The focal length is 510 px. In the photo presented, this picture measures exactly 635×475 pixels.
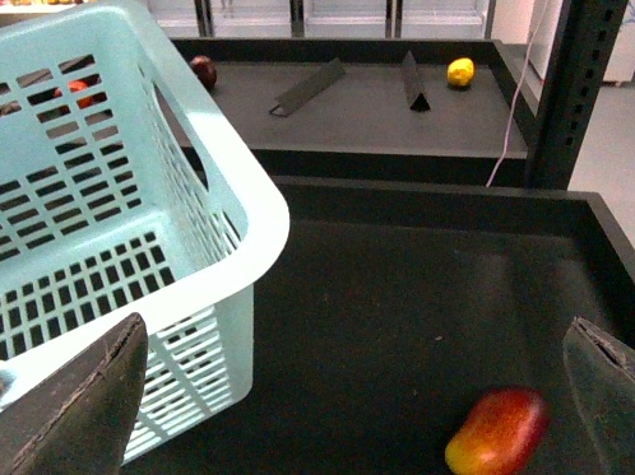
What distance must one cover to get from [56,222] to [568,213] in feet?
2.258

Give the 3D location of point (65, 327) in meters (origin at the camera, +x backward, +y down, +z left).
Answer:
(-0.411, 0.073, 0.205)

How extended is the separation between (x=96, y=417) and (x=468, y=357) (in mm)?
575

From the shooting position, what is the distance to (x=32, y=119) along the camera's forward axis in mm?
380

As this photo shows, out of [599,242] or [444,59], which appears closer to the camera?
[599,242]

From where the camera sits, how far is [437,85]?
131.3 cm

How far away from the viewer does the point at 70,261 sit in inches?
17.91

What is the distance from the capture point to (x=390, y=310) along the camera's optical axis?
667mm

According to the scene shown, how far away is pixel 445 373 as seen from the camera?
22.94 inches

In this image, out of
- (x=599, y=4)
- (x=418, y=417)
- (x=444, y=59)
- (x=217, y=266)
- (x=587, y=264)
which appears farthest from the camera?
(x=444, y=59)

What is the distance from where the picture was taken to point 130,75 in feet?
1.270

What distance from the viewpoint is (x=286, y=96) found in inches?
47.09

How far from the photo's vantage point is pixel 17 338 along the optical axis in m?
0.411

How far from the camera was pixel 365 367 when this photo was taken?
0.591m

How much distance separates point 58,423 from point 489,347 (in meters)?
0.606

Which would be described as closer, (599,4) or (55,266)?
(55,266)

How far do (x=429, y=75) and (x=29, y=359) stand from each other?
4.460 feet

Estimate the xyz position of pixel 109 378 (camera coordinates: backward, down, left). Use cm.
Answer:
(-8.2, 2.3, 3.4)

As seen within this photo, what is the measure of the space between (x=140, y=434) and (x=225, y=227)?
0.130 m

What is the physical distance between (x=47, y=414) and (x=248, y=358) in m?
0.240

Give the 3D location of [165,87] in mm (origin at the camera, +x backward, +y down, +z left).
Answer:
(-294, -88, 89)

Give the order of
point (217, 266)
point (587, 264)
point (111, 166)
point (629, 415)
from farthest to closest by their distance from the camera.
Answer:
point (587, 264), point (111, 166), point (217, 266), point (629, 415)

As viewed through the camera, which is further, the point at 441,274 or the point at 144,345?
the point at 441,274
